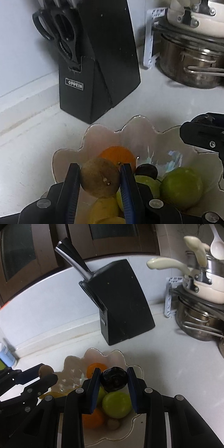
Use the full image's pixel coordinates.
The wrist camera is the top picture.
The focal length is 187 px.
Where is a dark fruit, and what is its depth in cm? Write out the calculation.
Location: (147, 170)
Edges: (136, 168), (158, 173)
Apparent span = √((158 − 136)² + (173 − 168)²) = 23 px
Actual span ≈ 2.7 cm
Depth = focal length × actual span ÷ apparent span = 187 × 2.7 ÷ 23 = 22.0 cm
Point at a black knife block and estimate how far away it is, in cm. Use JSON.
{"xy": [99, 52], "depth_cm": 25.5}
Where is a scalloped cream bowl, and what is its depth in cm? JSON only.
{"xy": [221, 196], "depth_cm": 15.5}
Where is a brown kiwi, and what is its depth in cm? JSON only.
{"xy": [100, 178], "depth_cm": 10.5}
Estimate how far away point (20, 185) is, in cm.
23.7
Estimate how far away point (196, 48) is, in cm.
35.9
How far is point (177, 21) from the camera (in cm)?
36.1
